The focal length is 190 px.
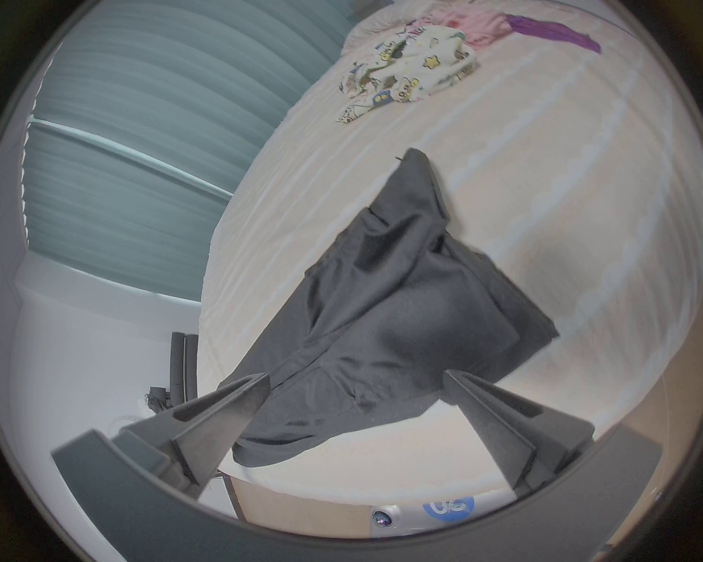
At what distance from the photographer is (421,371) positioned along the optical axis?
0.427 ft

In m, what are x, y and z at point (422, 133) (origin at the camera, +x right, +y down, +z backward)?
(0.091, -0.187, -0.195)

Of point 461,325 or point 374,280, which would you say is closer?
point 461,325

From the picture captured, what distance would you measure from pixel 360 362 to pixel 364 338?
0.021 metres

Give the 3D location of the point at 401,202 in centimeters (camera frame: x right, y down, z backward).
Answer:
(5.0, -7.7, -17.6)

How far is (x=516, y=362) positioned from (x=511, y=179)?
0.148 m

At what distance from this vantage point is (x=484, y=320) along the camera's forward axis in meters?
0.110

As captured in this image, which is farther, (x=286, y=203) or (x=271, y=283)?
(x=286, y=203)

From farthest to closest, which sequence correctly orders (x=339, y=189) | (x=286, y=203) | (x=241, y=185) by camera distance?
1. (x=241, y=185)
2. (x=286, y=203)
3. (x=339, y=189)

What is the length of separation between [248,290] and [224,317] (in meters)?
0.201

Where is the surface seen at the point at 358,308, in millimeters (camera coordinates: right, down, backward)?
(7, 26, -174)

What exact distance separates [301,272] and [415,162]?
21.0 centimetres

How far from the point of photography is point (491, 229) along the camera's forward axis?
130mm

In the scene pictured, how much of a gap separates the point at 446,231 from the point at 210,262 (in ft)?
4.245

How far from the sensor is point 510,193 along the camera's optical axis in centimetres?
12.2

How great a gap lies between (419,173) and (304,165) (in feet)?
1.074

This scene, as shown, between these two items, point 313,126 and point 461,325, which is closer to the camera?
point 461,325

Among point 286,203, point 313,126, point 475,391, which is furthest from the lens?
point 313,126

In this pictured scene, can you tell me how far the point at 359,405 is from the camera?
0.489 feet

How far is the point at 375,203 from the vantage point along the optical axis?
205mm

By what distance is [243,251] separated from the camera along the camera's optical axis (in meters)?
0.523

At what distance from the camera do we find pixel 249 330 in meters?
0.363

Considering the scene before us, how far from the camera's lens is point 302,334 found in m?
0.233
